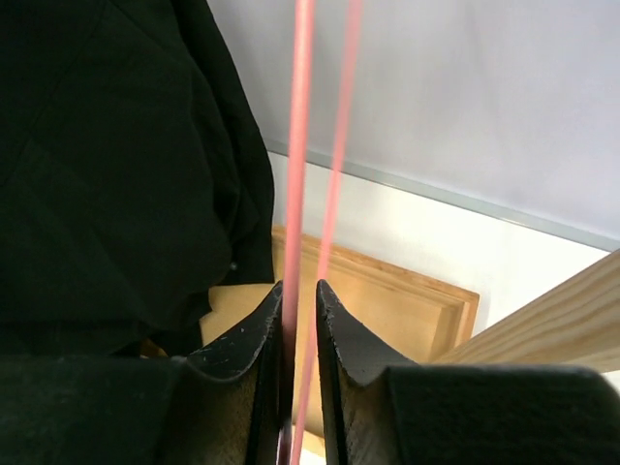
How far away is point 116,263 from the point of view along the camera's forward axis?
0.32 metres

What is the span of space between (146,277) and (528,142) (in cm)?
47.8

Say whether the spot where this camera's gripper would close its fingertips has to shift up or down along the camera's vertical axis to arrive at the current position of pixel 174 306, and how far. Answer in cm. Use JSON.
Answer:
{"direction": "down", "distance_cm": 5.8}

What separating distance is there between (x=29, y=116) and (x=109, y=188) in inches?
2.78

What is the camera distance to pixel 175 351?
47.2 cm

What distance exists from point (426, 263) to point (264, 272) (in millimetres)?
231

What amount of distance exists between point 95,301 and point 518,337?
334mm

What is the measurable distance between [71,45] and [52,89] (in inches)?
1.27

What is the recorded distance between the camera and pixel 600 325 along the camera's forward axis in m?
0.16

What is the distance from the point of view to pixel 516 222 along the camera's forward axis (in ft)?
1.91

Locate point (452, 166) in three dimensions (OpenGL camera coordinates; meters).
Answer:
(0.213, 0.104, -0.565)

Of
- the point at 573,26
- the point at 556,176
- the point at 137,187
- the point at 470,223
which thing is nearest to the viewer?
the point at 137,187

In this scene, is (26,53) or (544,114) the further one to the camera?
(544,114)

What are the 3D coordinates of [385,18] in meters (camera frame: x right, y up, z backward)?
(0.083, 0.240, -0.416)

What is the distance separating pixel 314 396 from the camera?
462 millimetres

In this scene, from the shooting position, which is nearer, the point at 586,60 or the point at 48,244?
the point at 48,244

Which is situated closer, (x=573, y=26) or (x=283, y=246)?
(x=573, y=26)

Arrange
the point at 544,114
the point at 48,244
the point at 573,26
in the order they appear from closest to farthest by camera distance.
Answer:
the point at 48,244 < the point at 573,26 < the point at 544,114

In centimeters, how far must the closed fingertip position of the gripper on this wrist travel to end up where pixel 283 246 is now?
39.0

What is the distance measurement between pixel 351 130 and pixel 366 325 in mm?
290

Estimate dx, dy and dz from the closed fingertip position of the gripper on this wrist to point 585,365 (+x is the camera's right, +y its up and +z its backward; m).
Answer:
(0.129, -0.039, -0.022)

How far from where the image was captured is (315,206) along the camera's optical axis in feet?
1.95

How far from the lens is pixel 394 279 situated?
49.1 cm

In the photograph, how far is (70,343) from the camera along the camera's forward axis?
0.34m

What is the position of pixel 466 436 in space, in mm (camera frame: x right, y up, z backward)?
(13, -16, -30)

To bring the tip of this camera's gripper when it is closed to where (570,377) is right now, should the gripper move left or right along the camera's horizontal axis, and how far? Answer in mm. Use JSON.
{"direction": "right", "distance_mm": 27}

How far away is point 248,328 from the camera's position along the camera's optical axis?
3.76 inches
